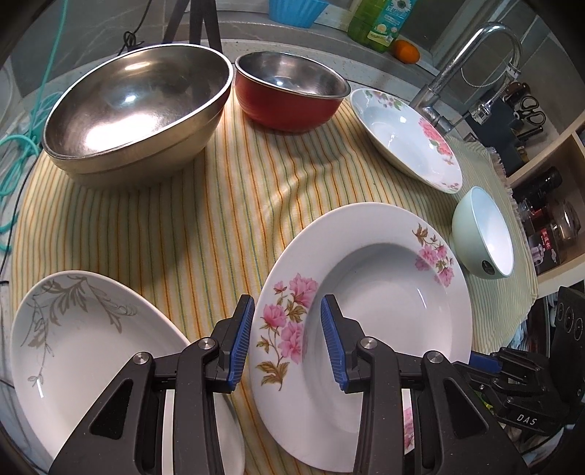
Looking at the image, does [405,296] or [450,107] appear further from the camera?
[450,107]

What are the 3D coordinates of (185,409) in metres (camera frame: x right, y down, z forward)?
(-0.029, 0.047, 0.046)

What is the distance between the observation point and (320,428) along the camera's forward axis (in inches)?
3.95

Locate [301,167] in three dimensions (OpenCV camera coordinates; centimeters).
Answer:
(1.1, -6.5, 18.6)

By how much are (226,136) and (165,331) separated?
0.538ft

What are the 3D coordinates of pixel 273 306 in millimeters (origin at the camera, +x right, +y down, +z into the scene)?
(-8, 33, 116)

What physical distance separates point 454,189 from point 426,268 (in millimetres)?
118

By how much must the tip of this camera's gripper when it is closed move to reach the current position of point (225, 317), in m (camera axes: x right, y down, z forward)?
(-0.039, 0.011, 0.000)

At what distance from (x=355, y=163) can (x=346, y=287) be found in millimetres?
127

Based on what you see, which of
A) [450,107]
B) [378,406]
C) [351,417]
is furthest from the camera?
[450,107]

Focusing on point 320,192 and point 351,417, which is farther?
point 320,192

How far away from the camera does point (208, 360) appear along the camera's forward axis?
0.233 ft

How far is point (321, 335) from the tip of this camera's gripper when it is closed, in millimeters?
32

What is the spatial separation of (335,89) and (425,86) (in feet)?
0.79

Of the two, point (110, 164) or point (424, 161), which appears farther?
point (424, 161)

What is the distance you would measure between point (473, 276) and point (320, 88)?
29.4 cm

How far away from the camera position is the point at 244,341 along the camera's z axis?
0.09m

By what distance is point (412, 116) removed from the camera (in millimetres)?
264

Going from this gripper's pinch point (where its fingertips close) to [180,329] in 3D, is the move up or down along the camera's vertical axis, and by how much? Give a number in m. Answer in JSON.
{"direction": "down", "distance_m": 0.018}

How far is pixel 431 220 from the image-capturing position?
219 millimetres

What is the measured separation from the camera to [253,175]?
16.9 centimetres

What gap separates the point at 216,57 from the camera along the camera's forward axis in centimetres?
12.3

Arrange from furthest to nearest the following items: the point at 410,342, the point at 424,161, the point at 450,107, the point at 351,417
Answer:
the point at 450,107
the point at 424,161
the point at 410,342
the point at 351,417

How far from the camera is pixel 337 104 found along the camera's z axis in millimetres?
167

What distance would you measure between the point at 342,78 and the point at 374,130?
0.09m

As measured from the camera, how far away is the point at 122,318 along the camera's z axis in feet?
0.33

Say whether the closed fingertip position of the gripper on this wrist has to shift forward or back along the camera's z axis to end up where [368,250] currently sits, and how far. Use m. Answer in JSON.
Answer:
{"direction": "forward", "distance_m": 0.022}
